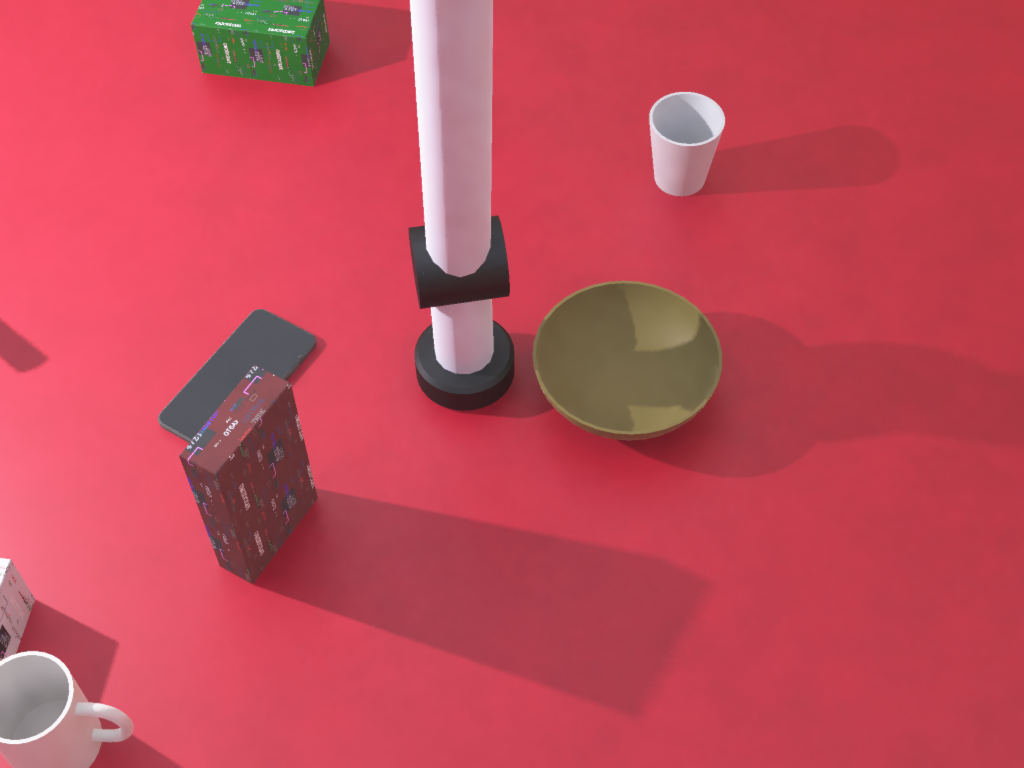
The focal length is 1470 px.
<question>Depth ordering question: the box at pixel column 251, row 473 in front of the phone at pixel column 231, row 364 relative to the camera?</question>
<answer>Yes.</answer>
<question>What distance separates the bowl at pixel column 627, row 359 from the camera (meters)?</question>
<answer>1.38</answer>
<question>How much distance separates the camera from pixel column 675, row 441 (meters)?</question>
<answer>1.33</answer>
<question>So how far away from us is pixel column 237, row 502 in this picture (meters)?</question>
<answer>1.16</answer>
<question>Range to the mug at pixel column 41, row 705 (meters)?</question>
<answer>1.19</answer>
<question>camera to pixel column 724, row 627 distance pls
Measure in meters.</question>
<answer>1.23</answer>
